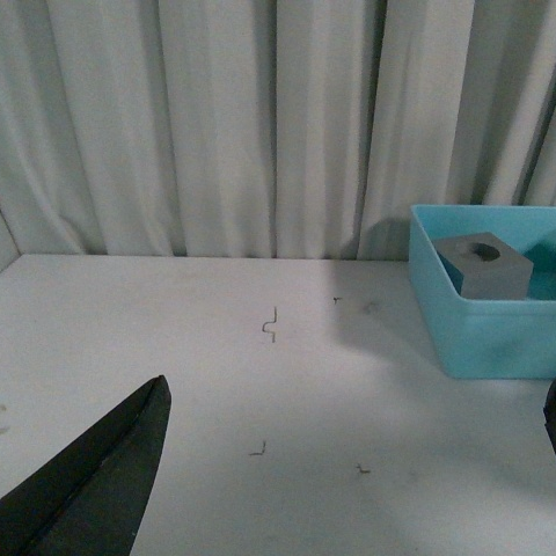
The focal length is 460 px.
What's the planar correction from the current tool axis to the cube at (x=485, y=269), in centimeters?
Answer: Right by 18.5 centimeters / down by 16.4 centimeters.
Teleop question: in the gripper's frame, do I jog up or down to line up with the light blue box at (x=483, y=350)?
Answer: Down.
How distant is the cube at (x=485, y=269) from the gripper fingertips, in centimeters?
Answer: 43.7 centimeters.
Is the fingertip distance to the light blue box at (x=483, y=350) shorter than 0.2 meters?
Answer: No.
